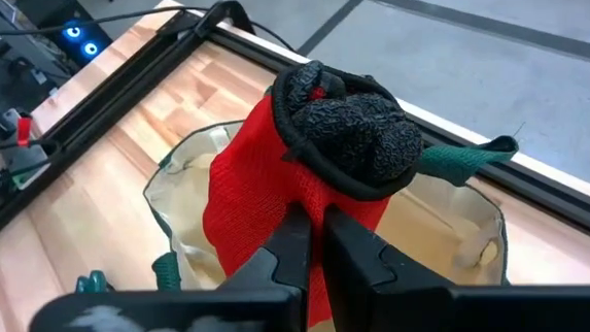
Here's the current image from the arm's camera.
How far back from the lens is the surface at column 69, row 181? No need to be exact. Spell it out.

Seventeen inches.

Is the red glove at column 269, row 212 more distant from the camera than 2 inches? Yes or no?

Yes.

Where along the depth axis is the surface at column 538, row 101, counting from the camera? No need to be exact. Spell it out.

Forty-eight inches.

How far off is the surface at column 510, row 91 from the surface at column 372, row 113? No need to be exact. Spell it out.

Fifty-six inches.

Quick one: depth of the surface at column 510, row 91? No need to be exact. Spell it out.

Fifty inches.

